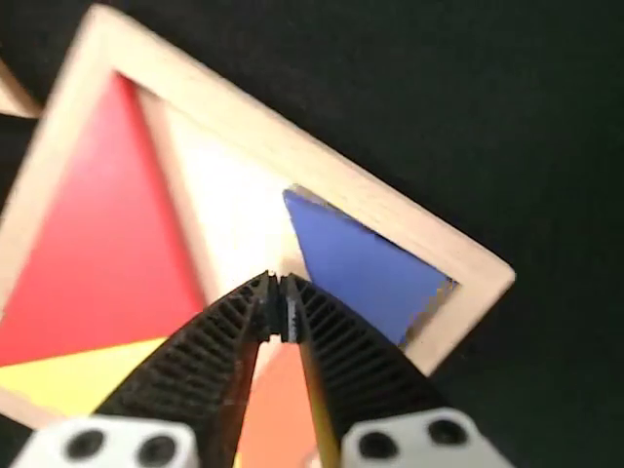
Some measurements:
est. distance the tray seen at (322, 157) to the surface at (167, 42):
1.8 in
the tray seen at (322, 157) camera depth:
4.5 in
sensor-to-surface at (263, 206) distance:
4.9 in
